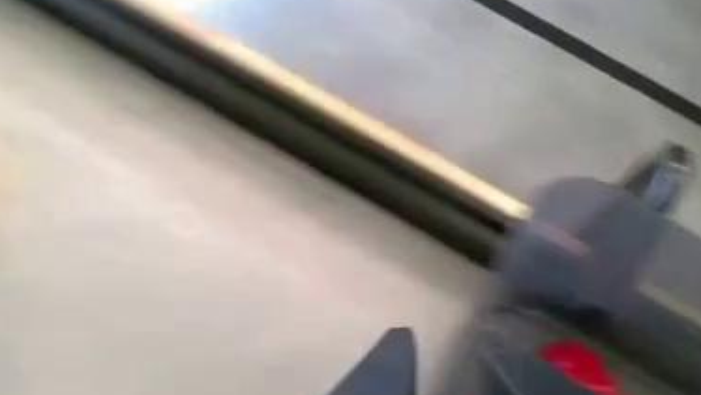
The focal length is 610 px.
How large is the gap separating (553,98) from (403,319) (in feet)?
4.663

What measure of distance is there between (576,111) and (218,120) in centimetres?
141.4

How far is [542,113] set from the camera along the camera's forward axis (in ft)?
4.941

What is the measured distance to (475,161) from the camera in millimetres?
1389

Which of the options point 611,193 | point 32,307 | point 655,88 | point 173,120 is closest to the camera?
point 611,193

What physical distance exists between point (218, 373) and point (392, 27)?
145.0 centimetres

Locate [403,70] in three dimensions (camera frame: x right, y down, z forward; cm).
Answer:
(13.3, -30.6, 150.3)

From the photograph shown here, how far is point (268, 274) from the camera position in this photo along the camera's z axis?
0.246 meters

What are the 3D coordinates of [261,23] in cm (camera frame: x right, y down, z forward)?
(-20.6, -40.8, 149.7)

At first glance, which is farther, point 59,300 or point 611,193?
point 59,300

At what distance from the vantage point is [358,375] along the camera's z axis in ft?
0.268

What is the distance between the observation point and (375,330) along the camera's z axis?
24.0 cm

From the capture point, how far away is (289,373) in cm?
22.5

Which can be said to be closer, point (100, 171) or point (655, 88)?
point (100, 171)

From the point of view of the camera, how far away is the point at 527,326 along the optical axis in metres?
0.250

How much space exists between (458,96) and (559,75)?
0.314 metres

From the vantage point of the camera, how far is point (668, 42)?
176.6 centimetres
